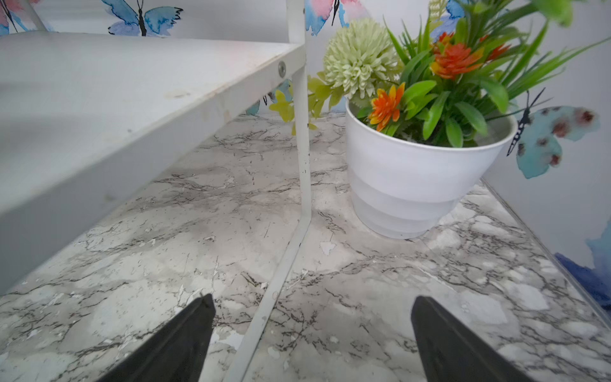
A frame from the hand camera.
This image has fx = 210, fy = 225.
1. Quick one: depth of the point at (102, 19)?
1) 99.2 centimeters 2) 59.4 centimeters 3) 35.5 centimeters
3
2. how far the point at (517, 270) from the point at (102, 19)
1) 32.5 centimeters 2) 131.5 centimeters 3) 65.3 centimeters 4) 264.7 centimeters
3
3. Give the depth of the point at (306, 192) relative to the camera.
1) 22.8 centimeters 2) 15.3 centimeters 3) 33.9 centimeters
1
4. How far away does the point at (264, 154) sit from the point where this was shot?
1) 74.8 centimeters 2) 34.7 centimeters 3) 161.2 centimeters 4) 347.5 centimeters
2
5. Where along the depth axis is the point at (433, 349), counting from the camera?
1) 8.2 centimeters 2) 12.1 centimeters
1
6. Tell me how far into the scene the point at (439, 90) sits, measured from the camera.
1) 102.4 centimeters 2) 15.4 centimeters 3) 29.0 centimeters 4) 54.5 centimeters
2
7. I'd like to know the distance between the point at (306, 192) and the point at (433, 349).
1) 52.3 centimeters 2) 16.3 centimeters 3) 29.2 centimeters
2
